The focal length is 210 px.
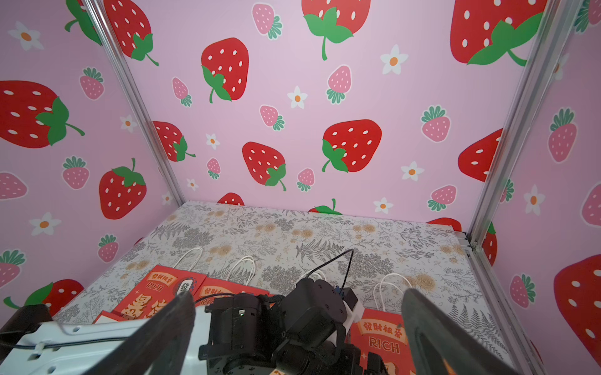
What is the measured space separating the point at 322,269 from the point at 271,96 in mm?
525

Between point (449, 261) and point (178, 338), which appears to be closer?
point (178, 338)

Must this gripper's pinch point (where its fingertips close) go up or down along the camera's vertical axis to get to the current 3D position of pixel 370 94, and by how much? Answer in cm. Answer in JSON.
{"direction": "up", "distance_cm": 28.4}

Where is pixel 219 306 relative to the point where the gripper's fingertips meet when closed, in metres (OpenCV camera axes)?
(-0.095, 0.088, 0.160)

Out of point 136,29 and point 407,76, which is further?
point 136,29

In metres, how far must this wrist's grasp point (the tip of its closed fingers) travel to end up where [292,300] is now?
0.20

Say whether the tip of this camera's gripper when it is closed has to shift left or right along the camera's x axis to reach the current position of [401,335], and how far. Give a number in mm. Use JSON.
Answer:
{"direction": "right", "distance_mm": 227}

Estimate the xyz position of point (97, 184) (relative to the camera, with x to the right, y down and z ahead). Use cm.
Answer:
(-69.0, 0.2, 72.6)

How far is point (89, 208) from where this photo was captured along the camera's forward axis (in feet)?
2.33

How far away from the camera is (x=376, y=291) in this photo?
546mm

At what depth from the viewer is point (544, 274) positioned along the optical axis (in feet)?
1.37

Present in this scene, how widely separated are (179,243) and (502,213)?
1.02 meters

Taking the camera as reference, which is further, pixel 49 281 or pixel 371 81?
pixel 49 281

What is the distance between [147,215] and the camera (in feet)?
2.96

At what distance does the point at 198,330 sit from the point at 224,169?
71.0 centimetres

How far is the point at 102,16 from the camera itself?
2.252 ft

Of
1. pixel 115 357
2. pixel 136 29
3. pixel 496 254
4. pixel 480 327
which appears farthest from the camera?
pixel 136 29

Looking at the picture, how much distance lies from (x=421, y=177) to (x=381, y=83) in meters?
0.30

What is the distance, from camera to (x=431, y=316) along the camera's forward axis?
74 mm

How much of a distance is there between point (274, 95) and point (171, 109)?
43.6cm

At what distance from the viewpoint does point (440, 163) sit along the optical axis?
61.9 centimetres

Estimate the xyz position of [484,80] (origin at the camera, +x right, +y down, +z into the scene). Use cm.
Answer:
(44.5, -22.9, 49.9)

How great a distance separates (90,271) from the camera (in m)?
0.72

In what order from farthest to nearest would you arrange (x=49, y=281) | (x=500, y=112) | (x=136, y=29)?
(x=136, y=29) > (x=49, y=281) > (x=500, y=112)

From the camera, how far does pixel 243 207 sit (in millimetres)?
932

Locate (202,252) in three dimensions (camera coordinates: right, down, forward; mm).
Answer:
(-330, 223, 730)

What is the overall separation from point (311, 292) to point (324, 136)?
1.674 ft
